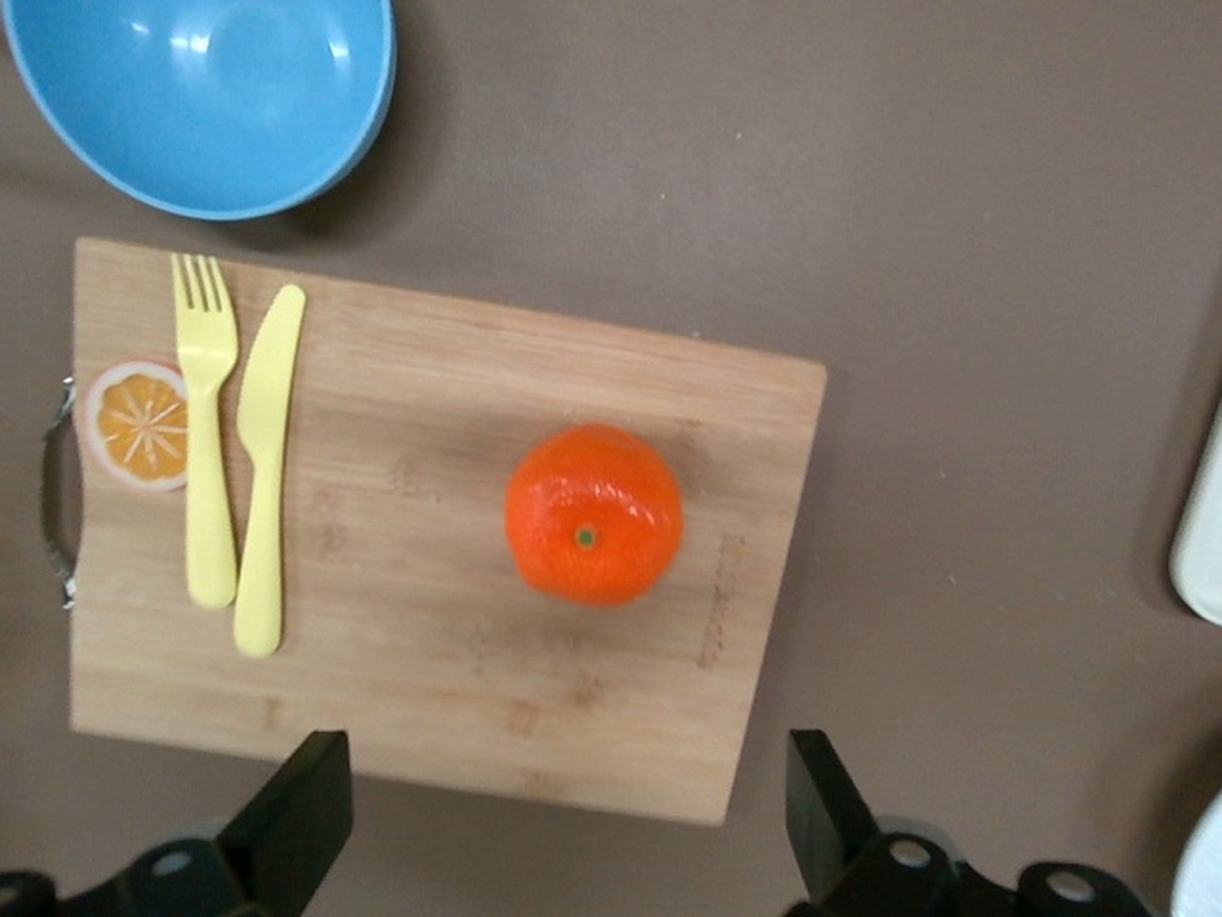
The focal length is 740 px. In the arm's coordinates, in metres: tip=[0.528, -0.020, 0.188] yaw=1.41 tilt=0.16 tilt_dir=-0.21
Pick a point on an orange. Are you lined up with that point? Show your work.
Orange: pixel (592, 497)
Spot straight below the gripper: (592, 550)
Gap right in the image ≈ 0.000 m
Gap up in the image ≈ 0.019 m
Image right, in the arm's axes = (cos(yaw), sin(yaw)) = (cos(1.41), sin(1.41)) = (0.160, 0.987)
Image up, in the arm's axes = (-sin(yaw), cos(yaw)) = (-0.987, 0.160)
Move = gap right × image right + gap up × image up = 0.000 × (0.160, 0.987) + 0.019 × (-0.987, 0.160) = (-0.019, 0.003) m
Goal = tip + move = (0.528, -0.020) + (-0.019, 0.003) = (0.509, -0.017) m
Distance to move = √((-0.019)² + 0.003²) = 0.019 m
Lined up (within 0.02 m)? 0.019 < 0.02, so yes
